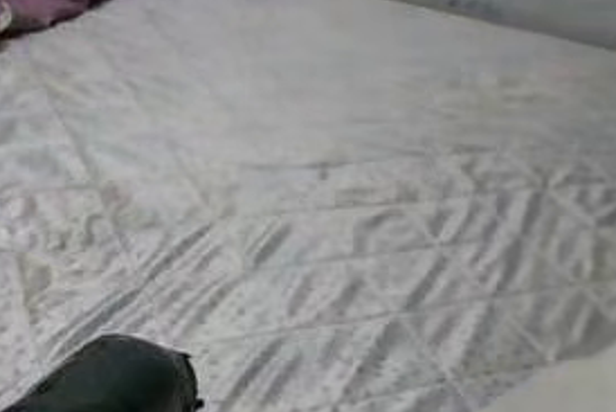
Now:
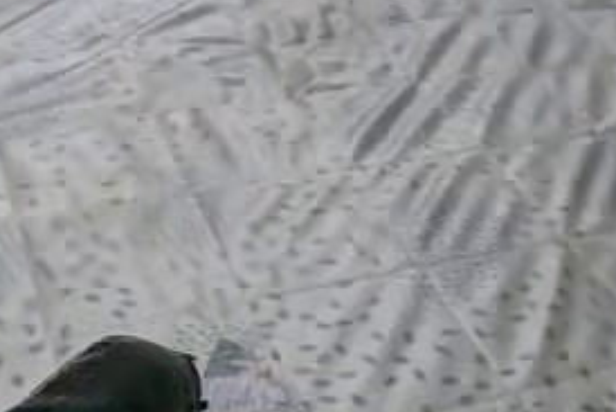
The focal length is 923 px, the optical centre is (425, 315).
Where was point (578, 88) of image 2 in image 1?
[288, 286]
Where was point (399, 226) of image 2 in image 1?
out of view
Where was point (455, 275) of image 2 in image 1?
out of view
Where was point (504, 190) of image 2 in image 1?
hidden
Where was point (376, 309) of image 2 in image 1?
out of view
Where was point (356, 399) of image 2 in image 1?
out of view
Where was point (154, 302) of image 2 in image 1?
out of view
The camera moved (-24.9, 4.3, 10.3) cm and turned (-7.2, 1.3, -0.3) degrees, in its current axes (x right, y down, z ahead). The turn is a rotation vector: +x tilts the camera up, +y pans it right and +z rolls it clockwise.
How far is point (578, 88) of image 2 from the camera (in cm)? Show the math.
In image 1: (288, 286)
Lens distortion: small
Without the rotation = (288, 286) rotated by (7.2, -1.3, 0.3) degrees = (265, 168)
Disparity in x = 265 − 578 = -313 px
Pixels from centre = 265 − 425 = -160 px
Depth = (focal length × move right − pixels from centre × move ahead) / disparity = (923 × (-24.9) − (-160) × 10.3) / (-313) = (-22982.7 − (-1648)) / (-313) = -21334.7 / (-313) = 68.2 cm
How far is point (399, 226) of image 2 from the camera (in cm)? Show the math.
In image 1: out of view, so can't triangulate
Depth ≈ 53.0 cm
